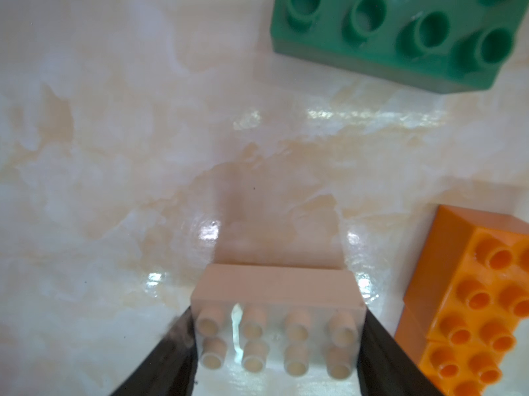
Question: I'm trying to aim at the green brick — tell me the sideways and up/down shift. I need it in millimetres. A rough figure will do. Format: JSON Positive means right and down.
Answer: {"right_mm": 44, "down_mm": -94}

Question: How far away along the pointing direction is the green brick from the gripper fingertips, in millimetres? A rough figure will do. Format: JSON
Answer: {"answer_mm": 8}

